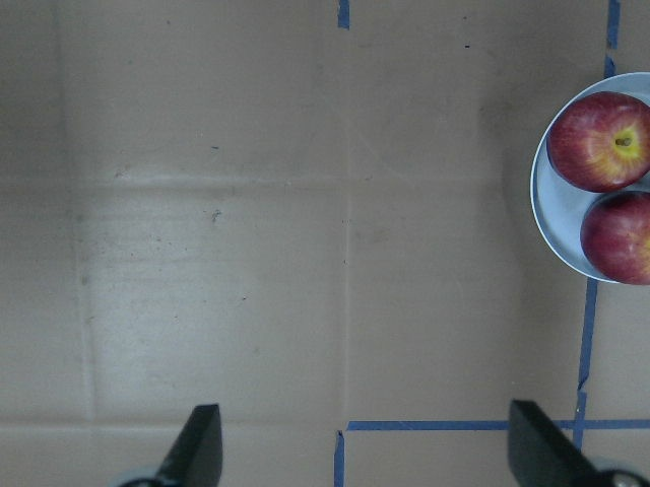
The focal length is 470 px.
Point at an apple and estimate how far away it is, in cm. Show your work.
Pixel: (599, 139)
Opposite edges: (598, 92), (598, 192)
Size in pixels = 192 - 92 = 100 px
Actual size ≈ 7.8 cm
Distance from the camera = focal length × actual size / size in pixels = 470 × 7.8 / 100 = 36.7 cm
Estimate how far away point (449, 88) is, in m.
0.418
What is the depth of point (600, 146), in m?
0.356
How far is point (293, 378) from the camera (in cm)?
45.8
